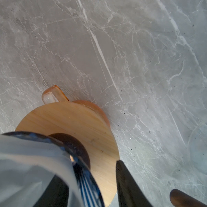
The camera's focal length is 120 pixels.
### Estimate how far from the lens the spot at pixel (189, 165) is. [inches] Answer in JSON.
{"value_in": 8.4}

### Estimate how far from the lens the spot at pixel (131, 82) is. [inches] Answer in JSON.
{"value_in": 8.2}

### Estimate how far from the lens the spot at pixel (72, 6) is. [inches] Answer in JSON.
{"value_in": 8.0}

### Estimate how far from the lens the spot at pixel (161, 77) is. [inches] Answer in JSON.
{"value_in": 8.1}

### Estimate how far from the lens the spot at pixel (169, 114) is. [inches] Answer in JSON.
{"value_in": 8.2}

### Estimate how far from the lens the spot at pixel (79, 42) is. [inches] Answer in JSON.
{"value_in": 8.1}

